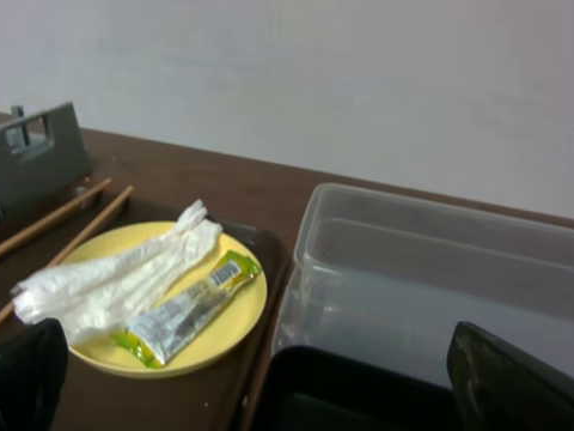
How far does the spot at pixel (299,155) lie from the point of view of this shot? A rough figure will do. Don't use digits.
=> Sixty-two centimetres
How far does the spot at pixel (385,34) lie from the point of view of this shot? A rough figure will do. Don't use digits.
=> Fifty-one centimetres
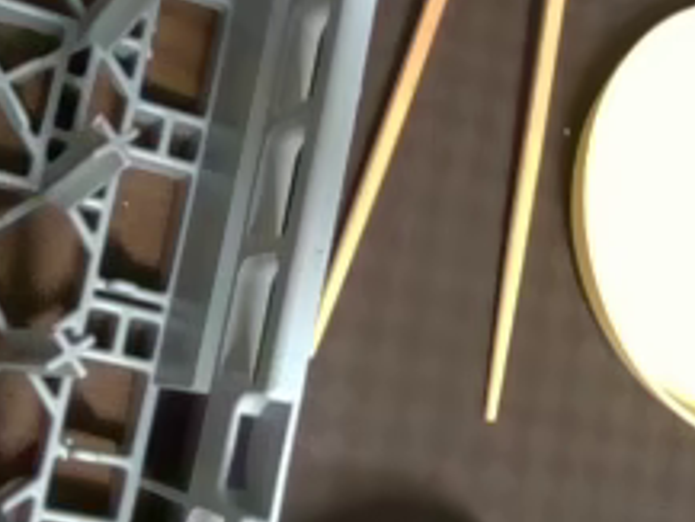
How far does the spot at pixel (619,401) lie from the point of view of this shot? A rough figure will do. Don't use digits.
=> Forty-three centimetres
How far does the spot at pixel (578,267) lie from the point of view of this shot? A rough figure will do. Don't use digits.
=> Forty-two centimetres
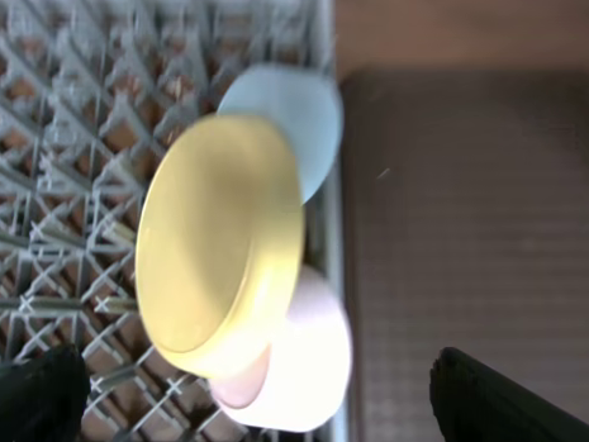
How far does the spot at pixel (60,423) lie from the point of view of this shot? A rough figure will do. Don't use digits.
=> Eight centimetres
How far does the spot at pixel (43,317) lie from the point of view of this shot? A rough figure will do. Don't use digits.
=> Thirty-four centimetres
